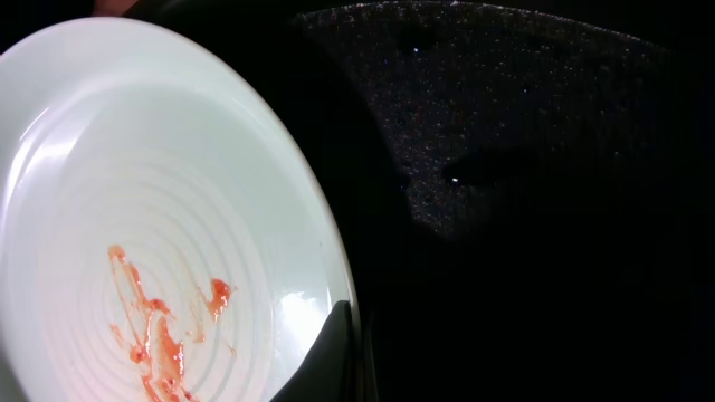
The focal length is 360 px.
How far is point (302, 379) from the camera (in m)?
0.058
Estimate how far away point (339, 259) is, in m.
0.094
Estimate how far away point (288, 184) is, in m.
0.099
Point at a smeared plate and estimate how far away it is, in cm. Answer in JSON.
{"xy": [158, 246], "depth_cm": 11.6}
